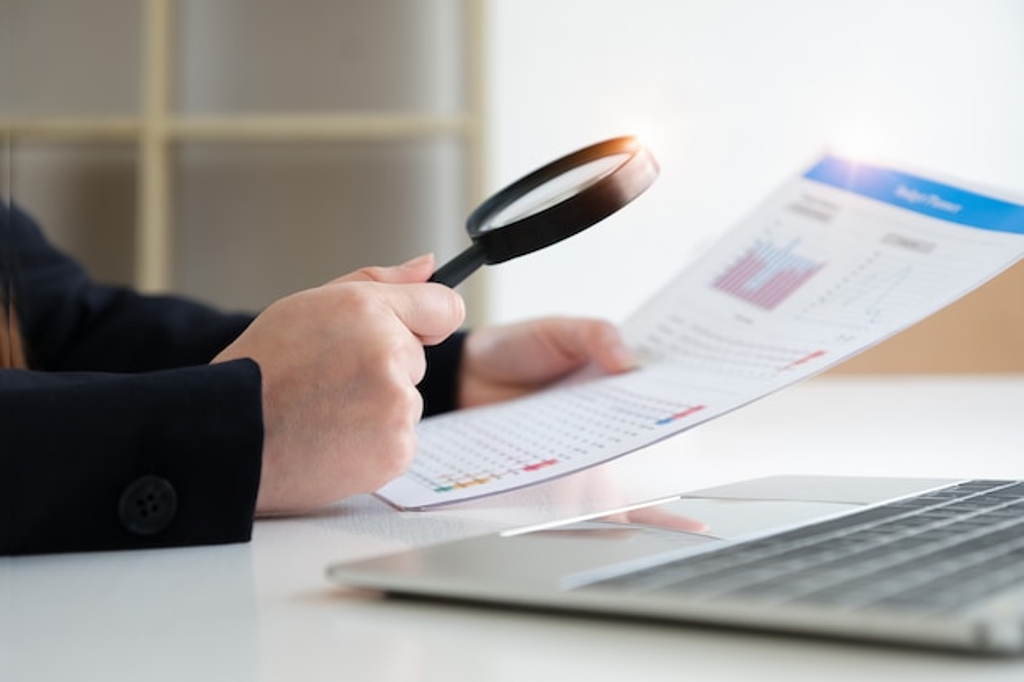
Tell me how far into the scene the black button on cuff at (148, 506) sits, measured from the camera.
60.6 cm
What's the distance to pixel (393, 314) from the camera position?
66.6 cm
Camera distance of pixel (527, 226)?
69.6 cm
